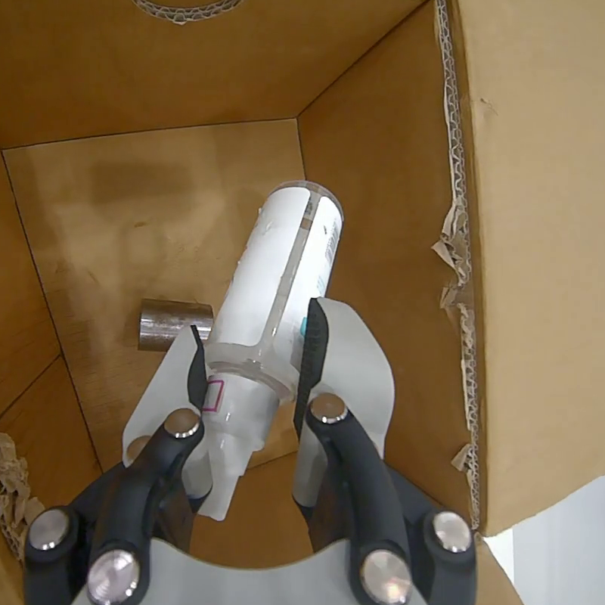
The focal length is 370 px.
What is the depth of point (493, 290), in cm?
18.3
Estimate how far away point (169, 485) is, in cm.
7.9
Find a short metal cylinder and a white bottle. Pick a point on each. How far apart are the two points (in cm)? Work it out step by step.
Short metal cylinder: at (161, 319), depth ≈ 25.3 cm
White bottle: at (255, 341), depth ≈ 11.5 cm
Offset in the image plane ≈ 6.8 cm
Depth offset = 25.3 - 11.5 = 13.8 cm
Straight-line distance = √(offset in the image plane² + depth offset²) = √(6.8² + 13.8²) = 15.4 cm
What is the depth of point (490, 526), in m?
0.215
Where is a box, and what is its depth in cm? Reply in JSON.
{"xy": [54, 122], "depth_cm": 21.3}
